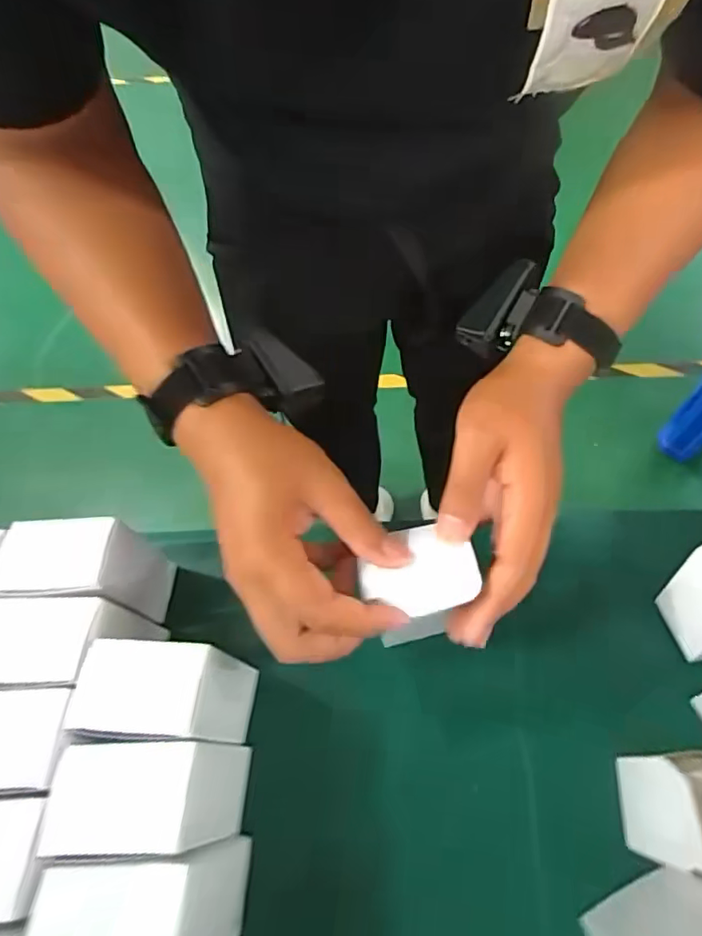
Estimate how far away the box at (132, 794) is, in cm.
28.4
